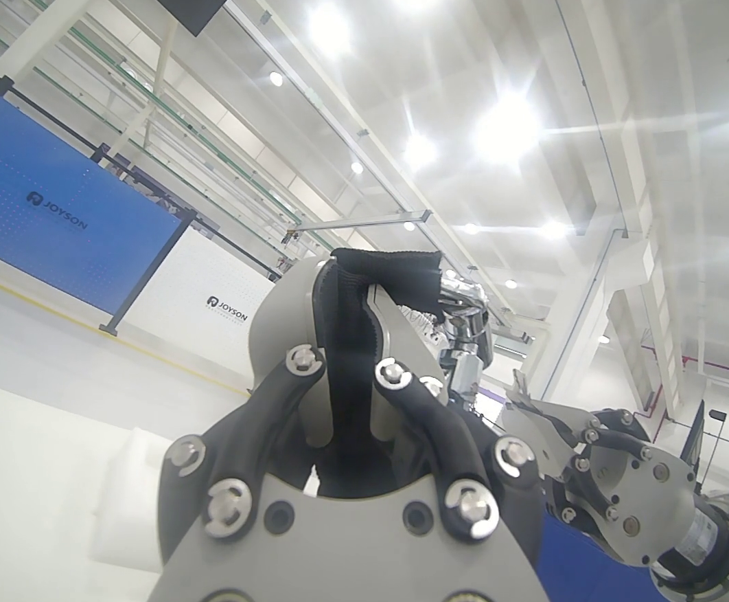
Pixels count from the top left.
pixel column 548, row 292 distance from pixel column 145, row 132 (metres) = 7.8
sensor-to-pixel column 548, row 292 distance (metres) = 5.9
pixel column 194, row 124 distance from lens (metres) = 5.7
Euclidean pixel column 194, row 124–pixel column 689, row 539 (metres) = 7.2
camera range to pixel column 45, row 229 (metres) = 2.2
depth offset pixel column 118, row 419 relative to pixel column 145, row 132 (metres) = -3.9
